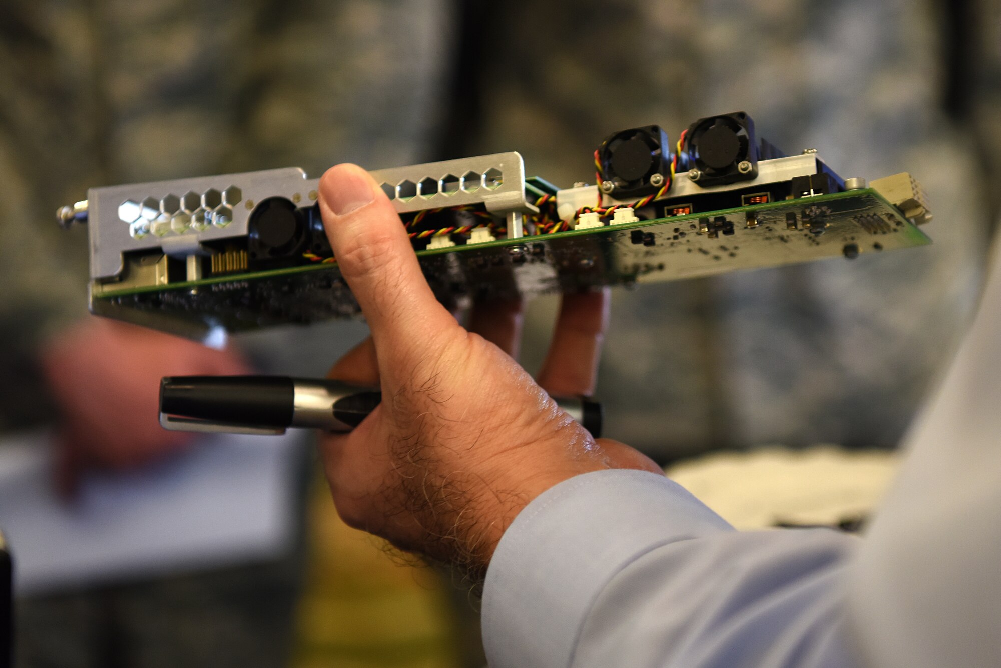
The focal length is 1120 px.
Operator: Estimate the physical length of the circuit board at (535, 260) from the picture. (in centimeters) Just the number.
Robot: 31
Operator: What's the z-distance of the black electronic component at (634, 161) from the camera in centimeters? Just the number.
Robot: 38
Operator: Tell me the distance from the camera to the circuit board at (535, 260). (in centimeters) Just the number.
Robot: 43
